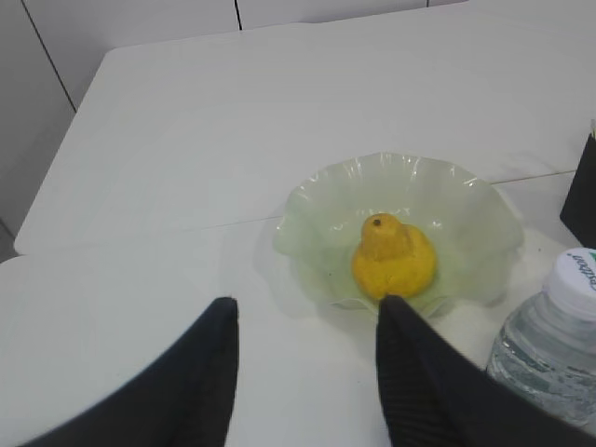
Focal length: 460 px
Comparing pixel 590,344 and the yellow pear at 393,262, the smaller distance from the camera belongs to pixel 590,344.
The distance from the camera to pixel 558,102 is 64.5 cm.
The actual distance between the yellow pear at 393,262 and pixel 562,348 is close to 16.6 cm.
